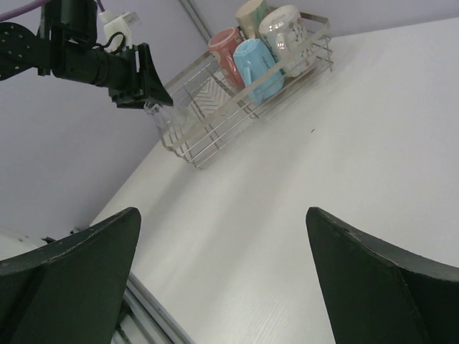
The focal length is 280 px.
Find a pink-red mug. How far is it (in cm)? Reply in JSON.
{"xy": [224, 43], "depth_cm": 64.4}
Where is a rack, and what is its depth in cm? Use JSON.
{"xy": [216, 112], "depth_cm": 54.2}
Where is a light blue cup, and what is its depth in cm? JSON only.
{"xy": [254, 60], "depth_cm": 56.5}
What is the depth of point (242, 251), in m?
0.45
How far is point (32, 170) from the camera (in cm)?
69.4
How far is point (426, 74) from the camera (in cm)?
46.6
